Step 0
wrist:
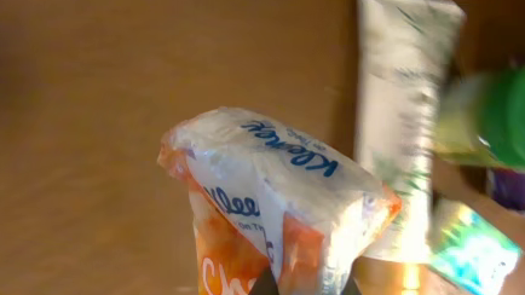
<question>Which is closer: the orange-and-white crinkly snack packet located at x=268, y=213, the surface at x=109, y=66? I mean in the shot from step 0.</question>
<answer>It looks like the orange-and-white crinkly snack packet located at x=268, y=213 is nearer.</answer>
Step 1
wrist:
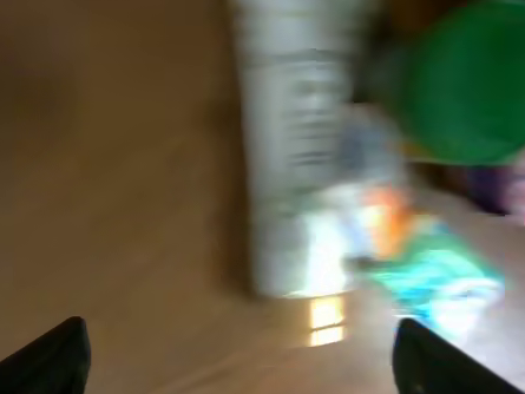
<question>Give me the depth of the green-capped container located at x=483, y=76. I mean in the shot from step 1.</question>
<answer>15.9 cm from the camera.</answer>
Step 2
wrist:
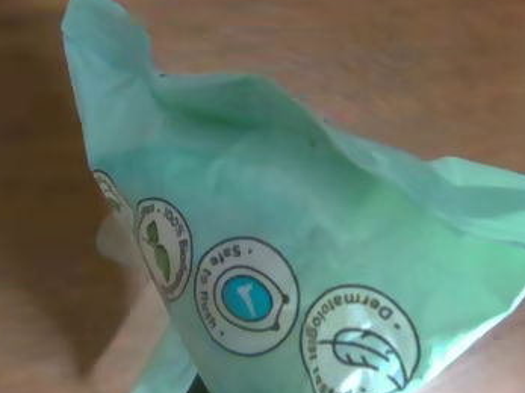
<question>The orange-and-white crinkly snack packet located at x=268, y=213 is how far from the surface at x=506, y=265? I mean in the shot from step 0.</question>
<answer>Roughly 28.6 cm.</answer>
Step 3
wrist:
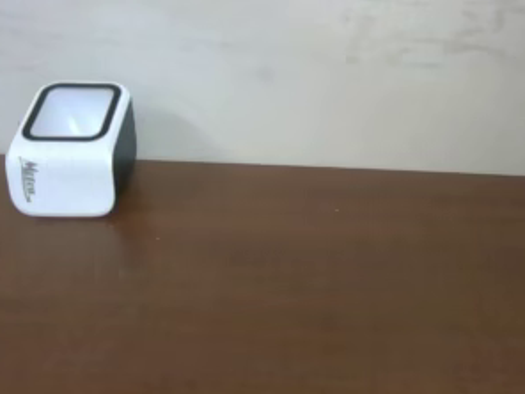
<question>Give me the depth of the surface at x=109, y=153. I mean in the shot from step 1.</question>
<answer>Close to 21.6 cm.</answer>
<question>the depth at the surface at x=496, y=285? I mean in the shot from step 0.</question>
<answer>About 28.4 cm from the camera.</answer>
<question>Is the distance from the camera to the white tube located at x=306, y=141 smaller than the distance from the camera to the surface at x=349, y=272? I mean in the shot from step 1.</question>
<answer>Yes</answer>
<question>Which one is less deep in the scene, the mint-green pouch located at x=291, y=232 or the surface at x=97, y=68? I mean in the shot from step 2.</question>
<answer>Closer: the mint-green pouch located at x=291, y=232</answer>
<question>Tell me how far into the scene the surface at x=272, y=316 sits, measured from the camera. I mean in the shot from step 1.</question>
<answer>I'd say 24.8 cm.</answer>
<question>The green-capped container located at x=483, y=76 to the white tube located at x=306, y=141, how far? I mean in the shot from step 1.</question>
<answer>Just about 7.7 cm.</answer>
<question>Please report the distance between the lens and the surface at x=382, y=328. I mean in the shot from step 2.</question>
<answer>Around 6.9 cm.</answer>
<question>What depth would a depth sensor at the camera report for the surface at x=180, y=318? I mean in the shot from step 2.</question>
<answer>The surface at x=180, y=318 sits about 7.5 cm away.</answer>
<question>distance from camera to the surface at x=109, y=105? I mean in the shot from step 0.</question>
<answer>Its depth is about 23.9 cm.</answer>
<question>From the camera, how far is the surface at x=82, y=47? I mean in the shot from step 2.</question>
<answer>It's about 9.7 cm away.</answer>
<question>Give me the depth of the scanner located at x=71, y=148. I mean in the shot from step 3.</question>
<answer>Estimated at 52.7 cm.</answer>
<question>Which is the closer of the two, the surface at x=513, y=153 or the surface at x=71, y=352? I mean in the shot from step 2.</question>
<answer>That's the surface at x=71, y=352.</answer>
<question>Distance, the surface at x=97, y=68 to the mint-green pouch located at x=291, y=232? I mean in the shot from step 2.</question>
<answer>Around 5.3 cm, point to point.</answer>
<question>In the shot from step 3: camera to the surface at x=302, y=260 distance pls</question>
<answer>46.4 cm, roughly.</answer>
